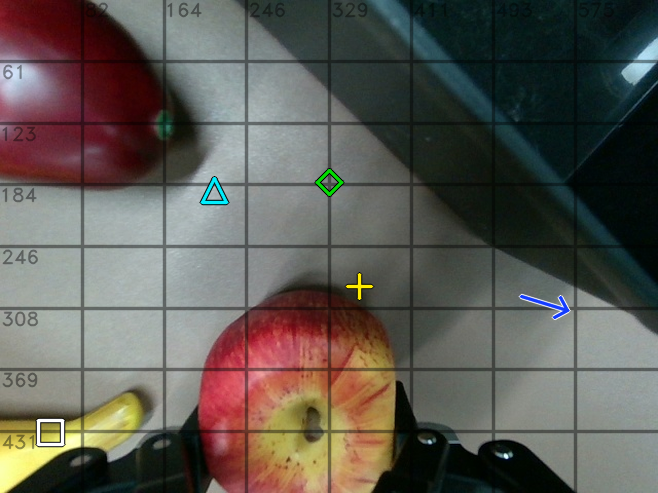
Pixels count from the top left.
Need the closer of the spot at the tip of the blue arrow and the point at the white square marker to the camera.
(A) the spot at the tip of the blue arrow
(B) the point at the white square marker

B

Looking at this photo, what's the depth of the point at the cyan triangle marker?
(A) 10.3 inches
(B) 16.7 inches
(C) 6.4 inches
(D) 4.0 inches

C

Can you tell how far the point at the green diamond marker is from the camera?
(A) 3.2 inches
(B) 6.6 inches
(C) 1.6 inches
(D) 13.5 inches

B

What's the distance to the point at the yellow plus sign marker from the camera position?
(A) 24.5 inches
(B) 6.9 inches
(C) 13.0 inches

B

